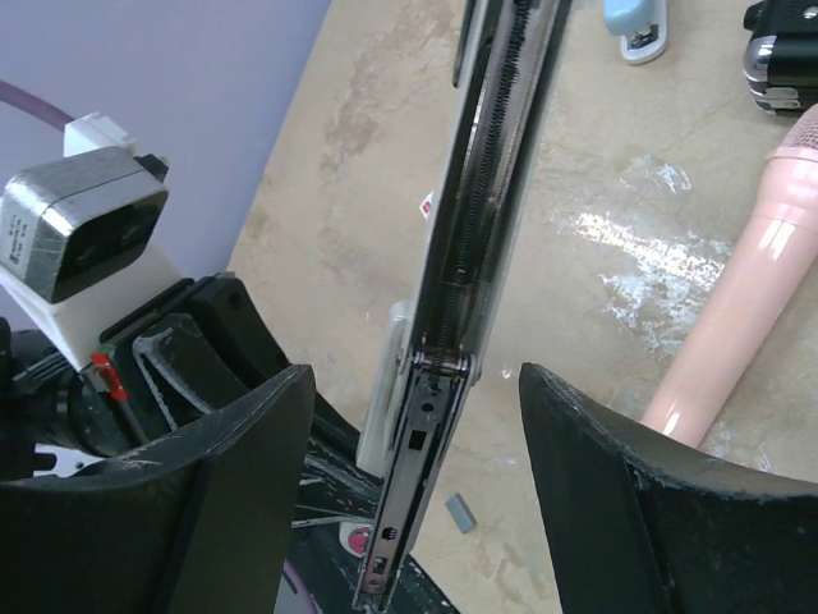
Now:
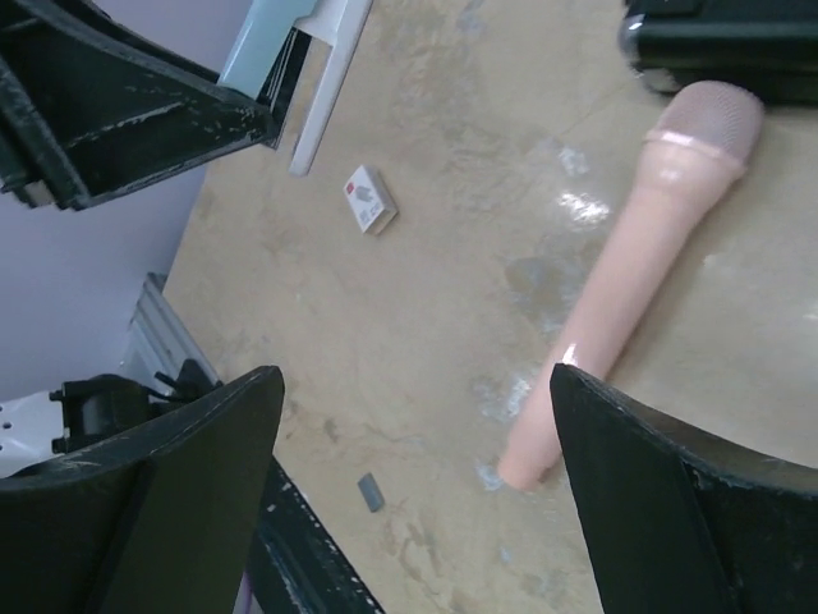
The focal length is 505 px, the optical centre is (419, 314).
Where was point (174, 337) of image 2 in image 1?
hidden
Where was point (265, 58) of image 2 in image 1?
moved
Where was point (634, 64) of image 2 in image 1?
[759, 84]
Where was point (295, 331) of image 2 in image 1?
[366, 351]
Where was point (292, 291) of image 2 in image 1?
[360, 309]
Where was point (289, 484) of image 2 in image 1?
hidden
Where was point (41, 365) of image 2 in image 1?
hidden
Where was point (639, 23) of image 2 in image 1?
[771, 44]
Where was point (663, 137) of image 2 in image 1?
[795, 154]
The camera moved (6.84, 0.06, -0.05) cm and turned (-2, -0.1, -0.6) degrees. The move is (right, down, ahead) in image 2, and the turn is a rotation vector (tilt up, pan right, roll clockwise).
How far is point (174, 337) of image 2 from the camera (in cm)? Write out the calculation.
Same point in image 1: hidden, so can't triangulate
Depth ≈ 64.4 cm
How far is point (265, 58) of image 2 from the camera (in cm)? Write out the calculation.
Same point in image 1: it moved, so can't triangulate
Depth ≈ 19.9 cm
